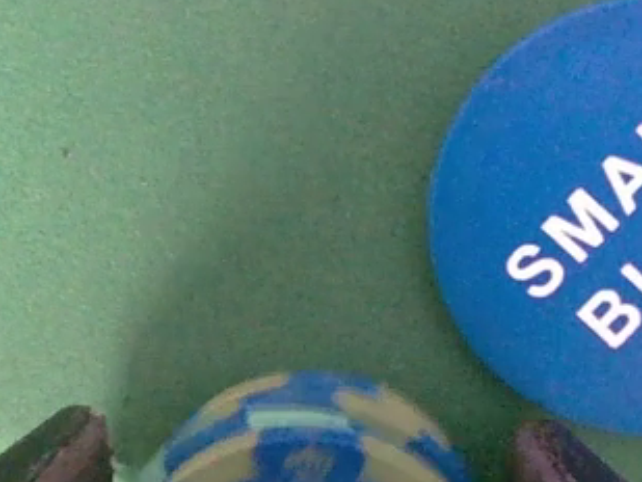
Query: Looking at this photo, what's the depth of point (40, 460)?
Result: 0.075 metres.
Query: Looking at this photo, what's the depth of point (221, 372)?
Result: 0.099 metres.
Query: Looking at this photo, what's the depth of point (246, 474)?
Result: 0.084 metres.
Query: Looking at this photo, what's the depth of point (564, 165)?
Result: 0.087 metres.
Query: Looking at this photo, what's the depth of point (630, 445)?
Result: 0.096 metres.
Query: Looking at this photo, what's the depth of point (541, 146)?
Result: 0.087 metres.
Query: How far back from the lens is point (476, 3)?
Result: 0.089 metres.
